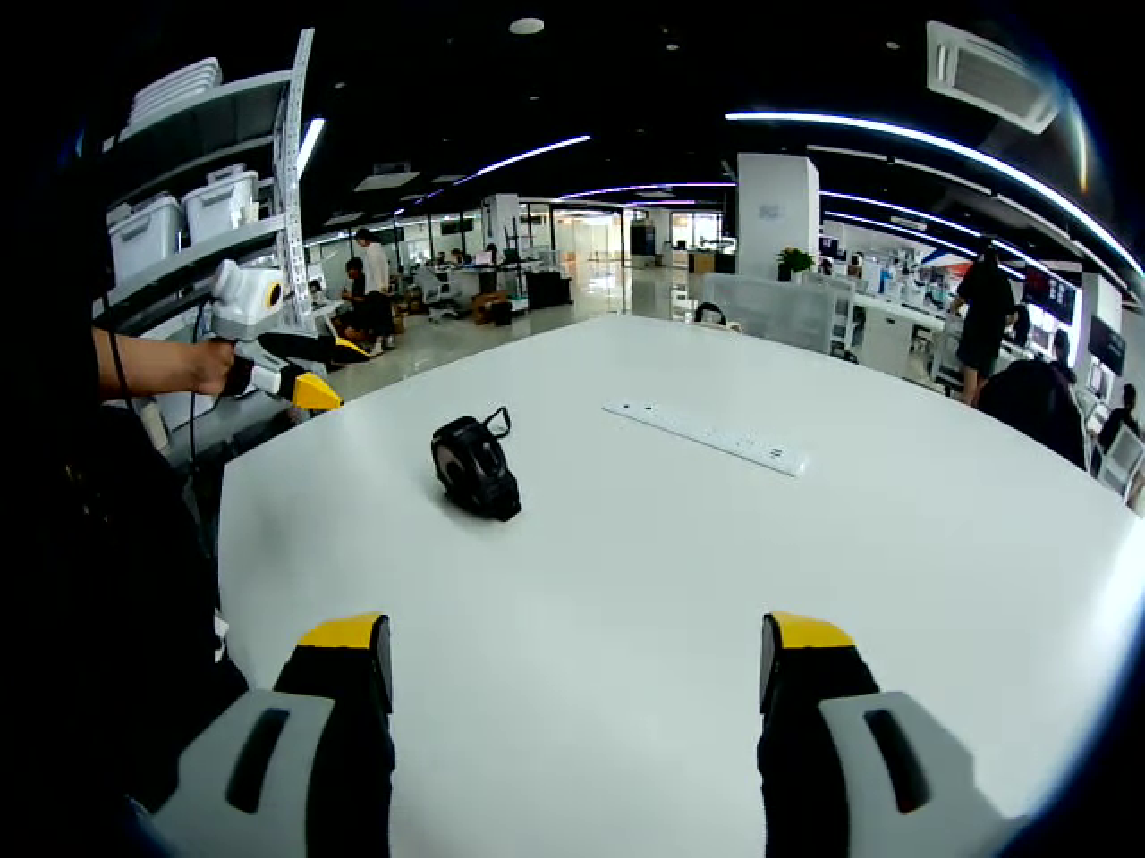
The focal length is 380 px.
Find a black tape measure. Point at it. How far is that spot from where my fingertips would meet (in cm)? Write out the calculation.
Where the fingertips would meet: pixel (590, 613), depth: about 12.5 cm
Black tape measure: pixel (474, 474), depth: about 33.6 cm
Forward = object depth - fingertip depth = 33.6 - 12.5 = 21.1 cm
Right of the fingertips: about -9.9 cm
Down from the fingertips: about -3.1 cm
Total distance = sqrt(forward^2 + right^2 + down^2) = sqrt(21.1^2 + (-9.9)^2 + (-3.1)^2) = 23.5 cm
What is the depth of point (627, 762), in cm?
15.8
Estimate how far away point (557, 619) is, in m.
0.256
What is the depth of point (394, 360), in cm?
347.6
